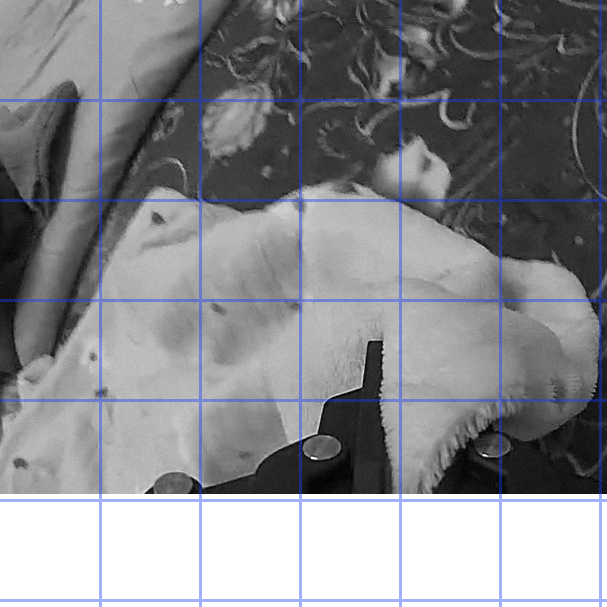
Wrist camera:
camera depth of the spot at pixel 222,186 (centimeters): 34.6
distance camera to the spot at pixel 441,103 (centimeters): 25.1
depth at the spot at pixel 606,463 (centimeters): 15.8
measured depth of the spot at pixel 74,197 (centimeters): 42.8
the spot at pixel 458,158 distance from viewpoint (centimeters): 23.6
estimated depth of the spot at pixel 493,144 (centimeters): 22.5
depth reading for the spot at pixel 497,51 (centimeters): 23.6
